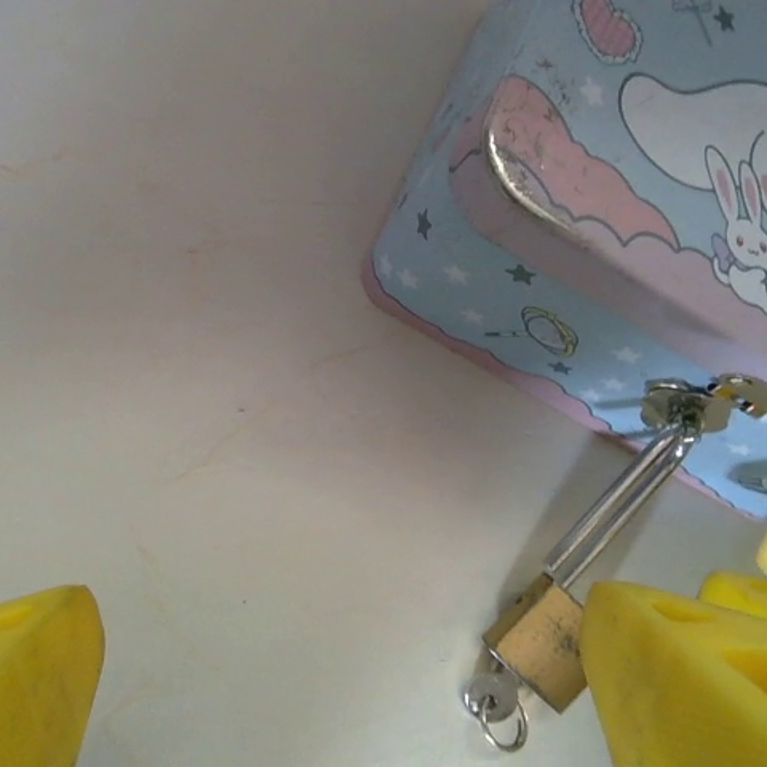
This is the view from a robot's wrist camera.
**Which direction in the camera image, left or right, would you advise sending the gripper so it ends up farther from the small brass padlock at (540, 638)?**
Left.

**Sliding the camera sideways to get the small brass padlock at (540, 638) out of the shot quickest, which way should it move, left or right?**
Left.

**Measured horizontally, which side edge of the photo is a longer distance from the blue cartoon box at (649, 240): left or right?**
Left.

